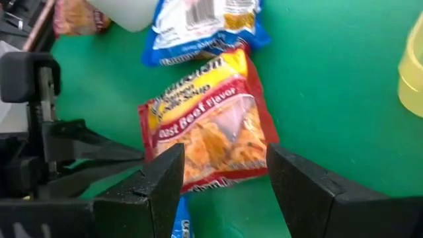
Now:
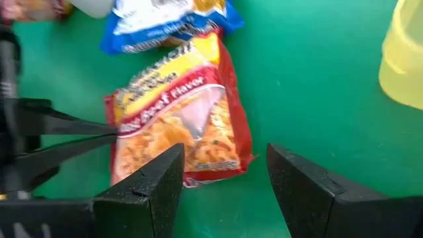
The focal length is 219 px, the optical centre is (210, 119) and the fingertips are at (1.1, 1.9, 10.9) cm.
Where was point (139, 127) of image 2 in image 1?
[177, 133]
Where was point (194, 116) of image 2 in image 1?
[229, 121]
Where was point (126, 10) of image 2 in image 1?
[163, 28]
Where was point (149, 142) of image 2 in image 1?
[187, 145]
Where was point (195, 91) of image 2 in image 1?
[228, 100]
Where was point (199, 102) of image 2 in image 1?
[233, 110]
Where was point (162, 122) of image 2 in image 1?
[200, 128]
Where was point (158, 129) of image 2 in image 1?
[196, 134]
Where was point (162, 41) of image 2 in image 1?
[195, 55]
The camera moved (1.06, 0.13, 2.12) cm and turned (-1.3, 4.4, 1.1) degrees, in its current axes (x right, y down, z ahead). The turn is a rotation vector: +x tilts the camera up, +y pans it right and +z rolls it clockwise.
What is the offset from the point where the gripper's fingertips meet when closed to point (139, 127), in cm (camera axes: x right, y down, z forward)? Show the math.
Match in image 1: (177, 133)
Lens distortion: small
Without the rotation = (177, 133) rotated by (1.3, -4.4, -1.1) degrees = (160, 129)
Parallax in x = 160 − 139 = 21 px
Pixels from centre = 160 − 210 = -50 px
Depth = (focal length × move right − pixels from centre × move ahead) / parallax = (219 × 1.06 − (-50) × 2.12) / 21 = (232.14 − (-106)) / 21 = 338.14 / 21 = 16.1 cm
Right of the camera = (x − centre x) × depth / focal length = (139 − 210) × 16.1 / 219 = -5.2 cm
Down from the camera = (y − centre y) × depth / focal length = (127 − 119) × 16.1 / 219 = 0.6 cm
Offset = (right, down, depth) − fingertips = (-5.2, 0.6, 16.1) − (1.1, 1.9, 10.9) = (-6.3, -1.3, 5.2) cm
Would the fingertips close on that exact spot? no
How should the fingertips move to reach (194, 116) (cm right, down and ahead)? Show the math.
Match in image 1: (229, 121)
Lens distortion: small
Without the rotation = (229, 121) rotated by (1.3, -4.4, -1.1) degrees = (212, 116)
Parallax in x = 212 − 194 = 18 px
Pixels from centre = 212 − 210 = 2 px
Depth = (focal length × move right − pixels from centre × move ahead) / parallax = (219 × 1.06 − 2 × 2.12) / 18 = (232.14 − 4.24) / 18 = 227.9 / 18 = 12.7 cm
Right of the camera = (x − centre x) × depth / focal length = (194 − 210) × 12.7 / 219 = -0.9 cm
Down from the camera = (y − centre y) × depth / focal length = (116 − 119) × 12.7 / 219 = -0.2 cm
Offset = (right, down, depth) − fingertips = (-0.9, -0.2, 12.7) − (1.1, 1.9, 10.9) = (-2.0, -2.1, 1.8) cm
Would the fingertips close on that exact spot? no
